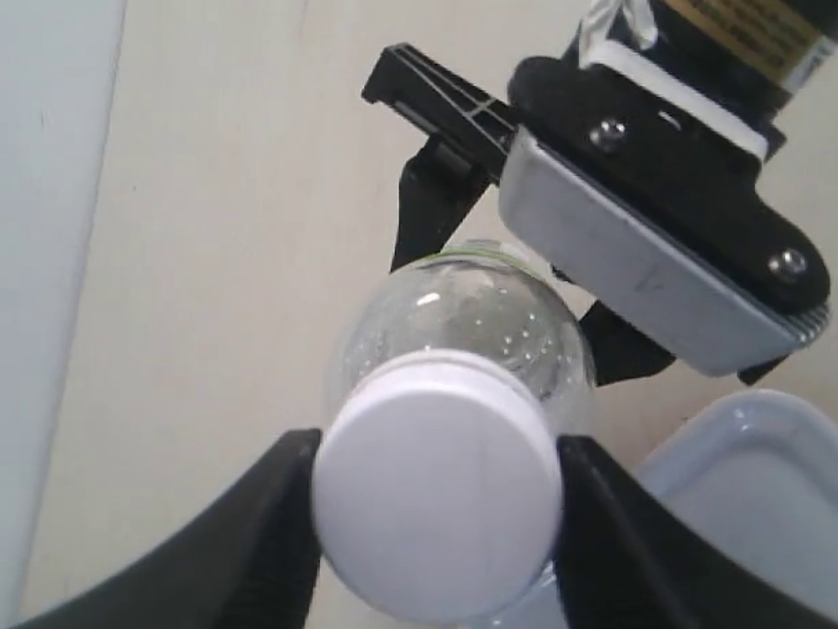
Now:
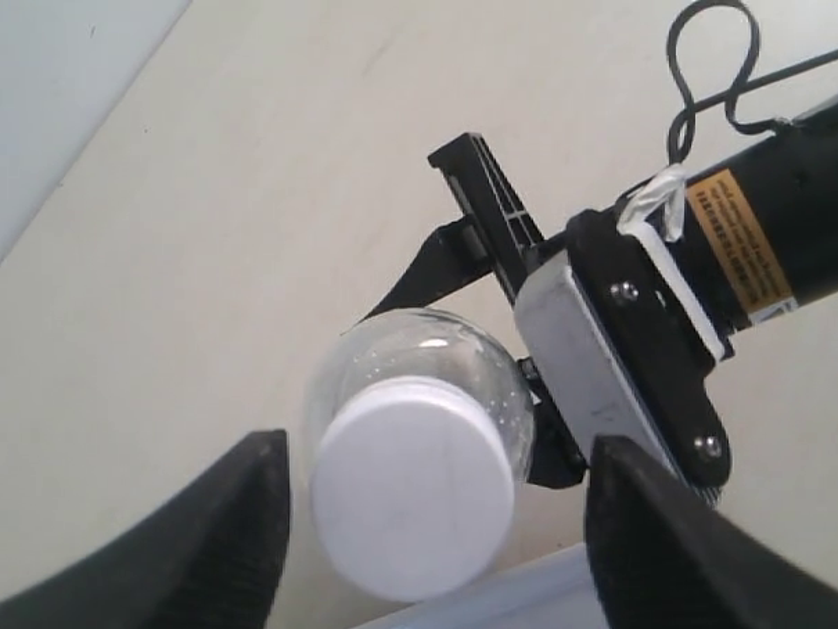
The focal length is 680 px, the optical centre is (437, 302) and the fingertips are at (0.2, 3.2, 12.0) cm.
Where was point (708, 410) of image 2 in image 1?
[774, 220]
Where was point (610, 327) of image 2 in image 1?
[610, 183]
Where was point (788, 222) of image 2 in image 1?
out of view
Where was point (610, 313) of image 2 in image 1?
[601, 166]
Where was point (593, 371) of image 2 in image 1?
[615, 241]
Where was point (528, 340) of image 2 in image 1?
[529, 241]
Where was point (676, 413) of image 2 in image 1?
[733, 243]
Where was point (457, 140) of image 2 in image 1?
[380, 62]
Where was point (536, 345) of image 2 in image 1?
[539, 243]
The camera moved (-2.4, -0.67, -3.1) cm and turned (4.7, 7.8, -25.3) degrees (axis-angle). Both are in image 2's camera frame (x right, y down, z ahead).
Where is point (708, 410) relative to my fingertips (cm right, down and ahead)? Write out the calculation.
Match in image 1: (774, 220)
Lens distortion: small
Without the rotation = (774, 220) rotated by (-4.7, -7.8, 25.3) degrees = (659, 401)
Parallax in x = 659 - 708 = -49 px
Pixels from centre = 659 - 437 = 222 px
Depth = (focal length · move right - pixels from centre · move ahead) / parallax = (680 · (-2.4) - 222 · (-3.1)) / (-49) = (-1632 - (-688.2)) / (-49) = -943.8 / (-49) = 19.3 cm
Right of the camera = (x - centre x) · depth / focal length = (708 - 437) · 19.3 / 680 = 7.7 cm
Down from the camera = (y - centre y) · depth / focal length = (410 - 302) · 19.3 / 680 = 3.1 cm
From the fingertips = (right, down, depth) - fingertips = (7.7, 3.1, 19.3) - (0.2, 3.2, 12.0) = (7.5, -0.1, 7.3) cm
Would the fingertips close on that exact spot? no
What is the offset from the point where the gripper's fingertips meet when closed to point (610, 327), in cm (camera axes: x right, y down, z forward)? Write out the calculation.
Match in image 1: (610, 183)
Lens distortion: small
Without the rotation = (610, 183) rotated by (-4.7, -7.8, 25.3) degrees = (537, 303)
Parallax in x = 537 - 610 = -73 px
Pixels from centre = 537 - 437 = 100 px
Depth = (focal length · move right - pixels from centre · move ahead) / parallax = (680 · (-2.4) - 100 · (-3.1)) / (-73) = (-1632 - (-310)) / (-73) = -1322 / (-73) = 18.1 cm
Right of the camera = (x - centre x) · depth / focal length = (610 - 437) · 18.1 / 680 = 4.6 cm
Down from the camera = (y - centre y) · depth / focal length = (327 - 302) · 18.1 / 680 = 0.7 cm
From the fingertips = (right, down, depth) - fingertips = (4.6, 0.7, 18.1) - (0.2, 3.2, 12.0) = (4.4, -2.5, 6.1) cm
Would the fingertips close on that exact spot? no
